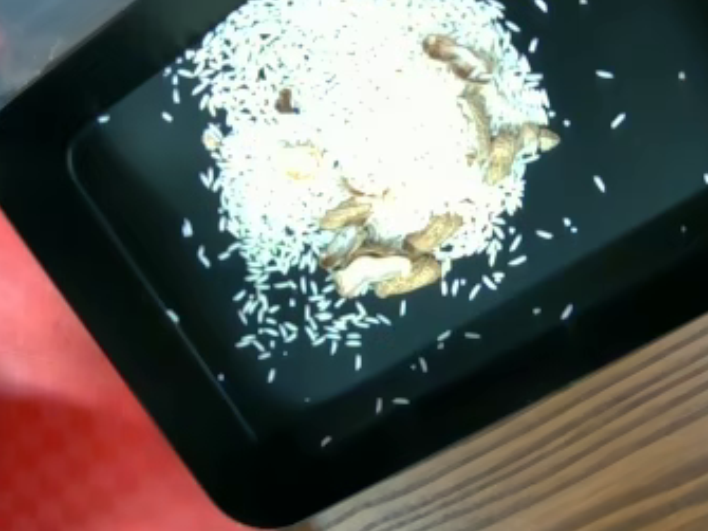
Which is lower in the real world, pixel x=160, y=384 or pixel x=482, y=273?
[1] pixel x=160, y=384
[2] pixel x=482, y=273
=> [2]
